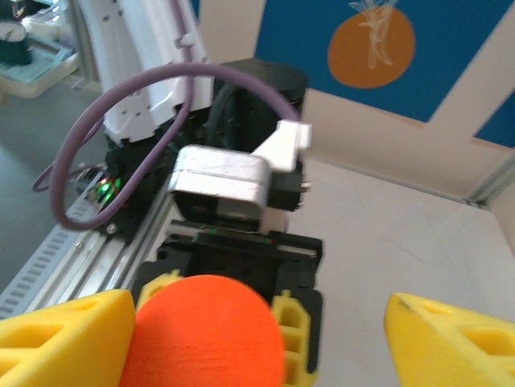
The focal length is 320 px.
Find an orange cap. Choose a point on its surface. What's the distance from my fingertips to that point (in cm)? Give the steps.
Where the fingertips would meet: pixel (260, 306), depth ≈ 9.4 cm
Orange cap: pixel (206, 332), depth ≈ 9.4 cm
Forward = object depth - fingertip depth = 9.4 - 9.4 = 0.0 cm
Right of the fingertips ≈ -1.6 cm
Down from the fingertips ≈ 0.8 cm
Straight-line distance = √(forward² + right² + down²) = √(0.0² + (-1.6)² + 0.8²) = 1.8 cm
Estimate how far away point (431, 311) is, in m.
0.079
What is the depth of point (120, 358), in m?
0.086
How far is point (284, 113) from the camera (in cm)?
16.3
